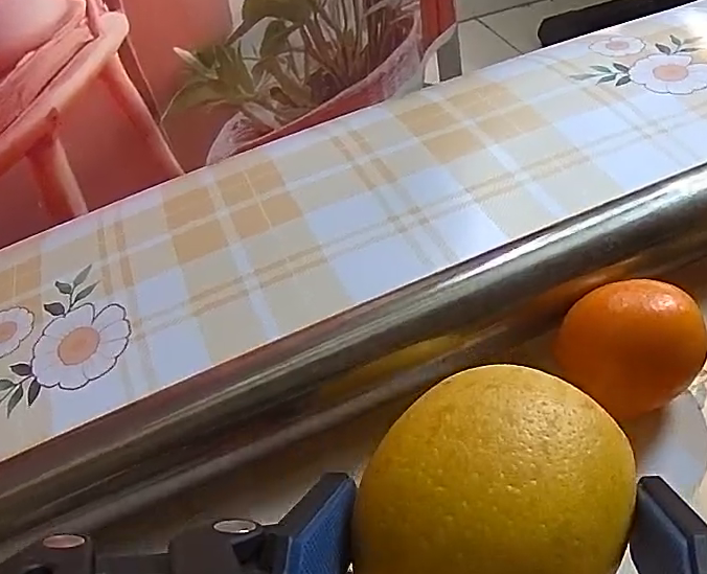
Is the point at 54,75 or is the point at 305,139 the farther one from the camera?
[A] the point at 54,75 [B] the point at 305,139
A
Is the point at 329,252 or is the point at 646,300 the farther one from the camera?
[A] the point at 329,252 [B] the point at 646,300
A
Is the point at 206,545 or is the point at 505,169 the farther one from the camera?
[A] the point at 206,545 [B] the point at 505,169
B
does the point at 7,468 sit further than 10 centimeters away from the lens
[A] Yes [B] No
A
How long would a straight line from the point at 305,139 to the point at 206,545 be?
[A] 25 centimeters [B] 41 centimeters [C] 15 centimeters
A
